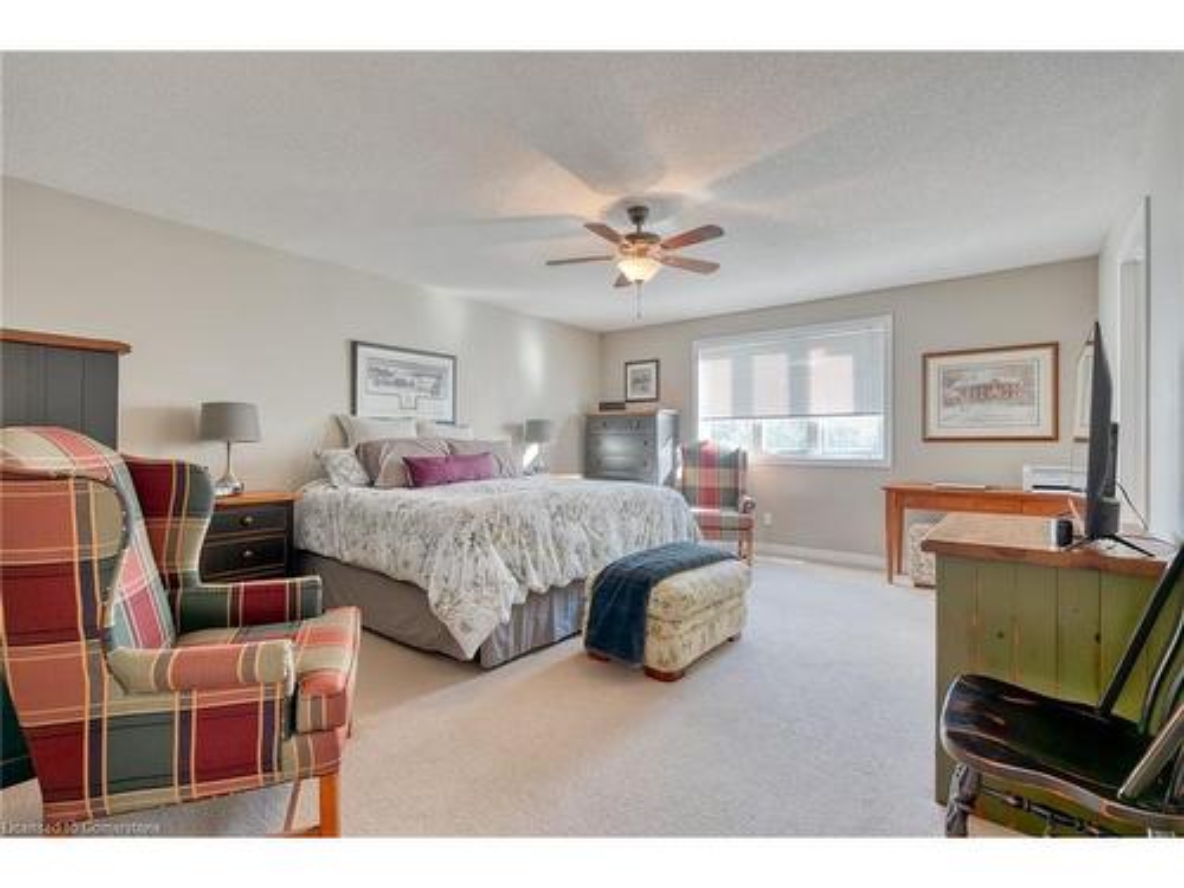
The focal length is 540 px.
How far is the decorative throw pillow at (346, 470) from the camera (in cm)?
370.3
